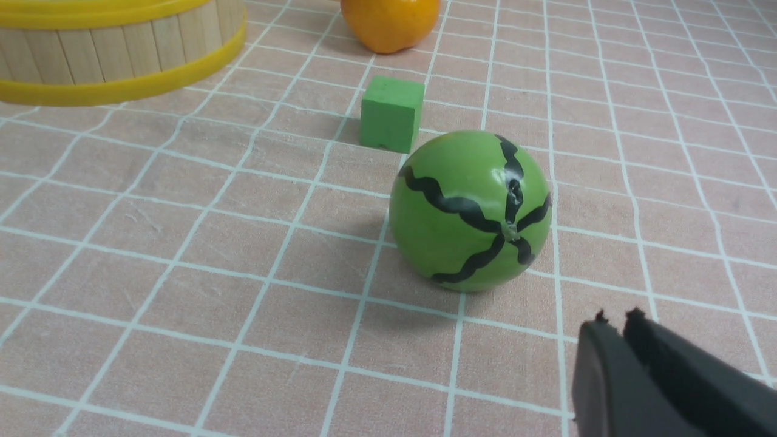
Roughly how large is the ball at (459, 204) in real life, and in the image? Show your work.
Real span ≈ 7.3 cm
Opposite edges: (400, 168), (539, 252)
Apparent span = √((539 - 400)² + (252 - 168)²) = 162 px
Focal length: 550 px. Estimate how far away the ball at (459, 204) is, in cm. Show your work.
Distance from the camera = focal length × real span / apparent span = 550 × 7.3 / 162 = 24.8 cm
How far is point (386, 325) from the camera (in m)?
0.259
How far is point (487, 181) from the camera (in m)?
0.231
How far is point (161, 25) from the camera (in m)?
0.360
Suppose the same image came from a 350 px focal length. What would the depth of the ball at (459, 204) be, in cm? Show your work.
Distance from the camera = focal length × real span / apparent span = 350 × 7.3 / 162 = 15.8 cm
